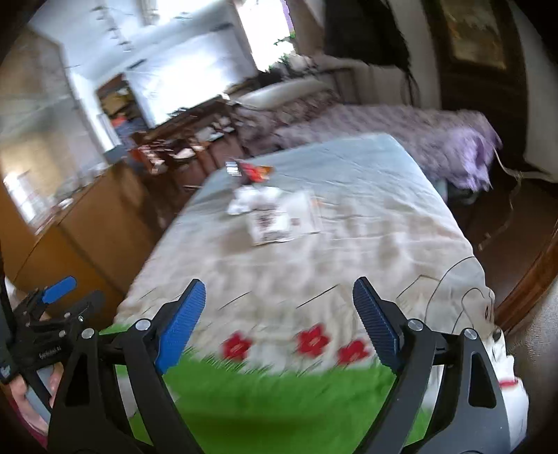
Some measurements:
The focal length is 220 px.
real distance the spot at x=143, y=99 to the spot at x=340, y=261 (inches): 153.0
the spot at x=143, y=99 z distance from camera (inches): 100.8
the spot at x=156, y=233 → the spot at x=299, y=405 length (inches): 62.5
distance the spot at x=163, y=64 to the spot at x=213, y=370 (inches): 158.4
